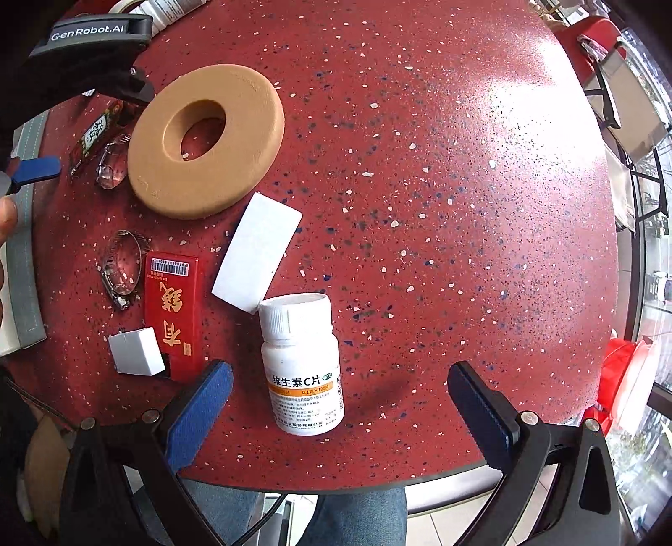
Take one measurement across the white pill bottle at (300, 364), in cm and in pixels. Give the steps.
Actual size: about 3.0 cm
Endpoints: (264, 368), (338, 361)
Size in the image = sqrt((338 - 264)^2 + (368 - 361)^2) = 74 px
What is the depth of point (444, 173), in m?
0.114
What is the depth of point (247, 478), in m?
0.135
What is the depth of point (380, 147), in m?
0.111
